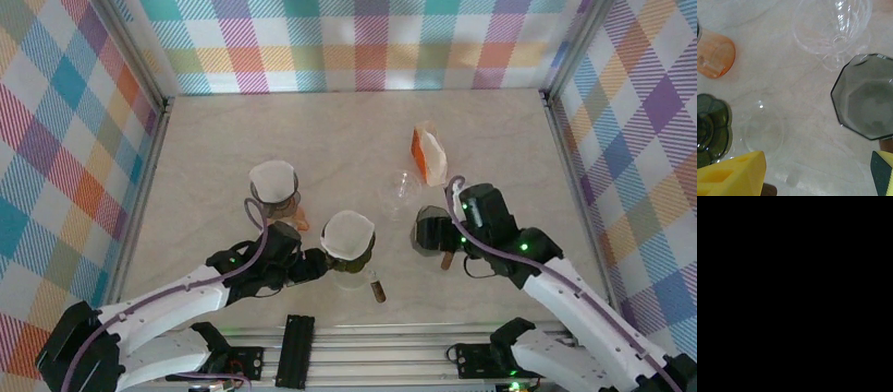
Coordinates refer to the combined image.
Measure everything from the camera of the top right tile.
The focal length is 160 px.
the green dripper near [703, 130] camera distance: 18.6 cm
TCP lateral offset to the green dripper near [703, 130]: left: 13.3 cm
